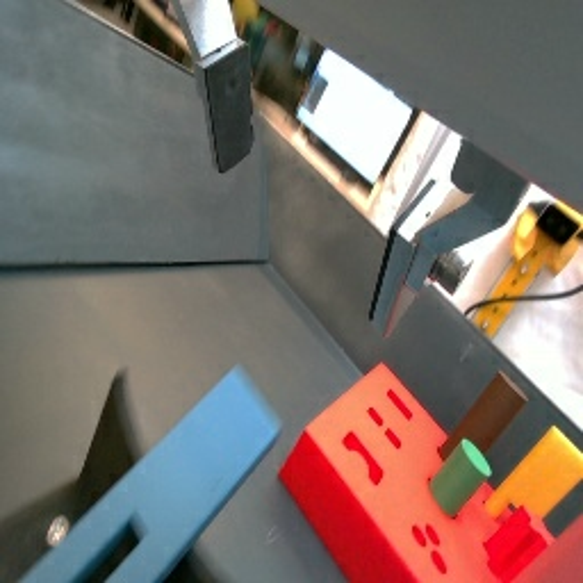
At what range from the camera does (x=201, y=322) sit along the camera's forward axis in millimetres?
415

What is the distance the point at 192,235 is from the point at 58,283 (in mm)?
186

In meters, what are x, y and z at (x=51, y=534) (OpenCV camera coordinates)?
(-0.127, 0.099, 0.191)

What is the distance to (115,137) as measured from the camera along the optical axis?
0.396 meters

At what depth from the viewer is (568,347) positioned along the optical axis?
55.1 centimetres

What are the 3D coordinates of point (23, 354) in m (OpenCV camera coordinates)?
(-0.195, 0.035, 0.263)

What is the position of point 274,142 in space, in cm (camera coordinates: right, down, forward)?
(-1.9, -20.8, 65.9)

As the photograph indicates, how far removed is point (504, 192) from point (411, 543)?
10.75 inches

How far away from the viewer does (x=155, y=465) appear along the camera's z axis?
7.07 inches

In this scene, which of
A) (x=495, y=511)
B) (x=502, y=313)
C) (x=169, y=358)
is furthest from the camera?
(x=502, y=313)

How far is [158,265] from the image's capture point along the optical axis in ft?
1.441

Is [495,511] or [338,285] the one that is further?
[338,285]

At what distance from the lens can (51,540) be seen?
0.189 metres

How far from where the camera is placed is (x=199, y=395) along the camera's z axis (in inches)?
13.30

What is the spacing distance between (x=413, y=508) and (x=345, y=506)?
0.072m

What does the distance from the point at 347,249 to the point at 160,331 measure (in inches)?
13.13

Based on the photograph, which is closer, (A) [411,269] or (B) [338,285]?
(A) [411,269]

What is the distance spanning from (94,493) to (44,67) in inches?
12.06

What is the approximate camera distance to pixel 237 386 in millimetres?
204

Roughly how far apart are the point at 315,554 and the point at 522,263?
1.449 feet

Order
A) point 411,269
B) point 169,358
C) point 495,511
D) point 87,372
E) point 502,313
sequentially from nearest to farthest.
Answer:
point 411,269
point 87,372
point 169,358
point 495,511
point 502,313

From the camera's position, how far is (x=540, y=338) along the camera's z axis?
1.857 ft

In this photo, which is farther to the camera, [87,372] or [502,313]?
[502,313]
